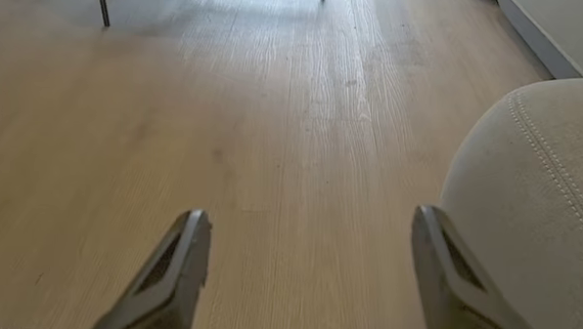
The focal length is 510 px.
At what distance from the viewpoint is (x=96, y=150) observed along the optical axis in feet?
3.16

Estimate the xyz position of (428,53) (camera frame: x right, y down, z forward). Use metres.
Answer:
(0.360, -0.291, 1.319)

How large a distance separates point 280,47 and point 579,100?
3.254ft

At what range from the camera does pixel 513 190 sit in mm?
406

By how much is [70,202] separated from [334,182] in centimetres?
44.2

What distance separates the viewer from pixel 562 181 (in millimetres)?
357

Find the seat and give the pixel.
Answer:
(574, 233)

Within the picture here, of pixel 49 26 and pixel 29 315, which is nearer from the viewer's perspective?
pixel 29 315

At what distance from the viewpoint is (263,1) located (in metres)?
1.61

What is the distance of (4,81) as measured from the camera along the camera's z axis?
117.1 cm

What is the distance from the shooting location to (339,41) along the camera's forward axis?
1.38m

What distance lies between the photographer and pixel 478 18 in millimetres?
1528

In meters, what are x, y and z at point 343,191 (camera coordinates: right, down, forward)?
(0.089, 0.046, 0.874)

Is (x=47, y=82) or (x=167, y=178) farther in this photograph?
(x=47, y=82)

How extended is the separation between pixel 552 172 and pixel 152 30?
125.1cm

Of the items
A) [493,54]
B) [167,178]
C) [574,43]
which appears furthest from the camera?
[493,54]

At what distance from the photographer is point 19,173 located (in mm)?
904

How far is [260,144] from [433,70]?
526 mm
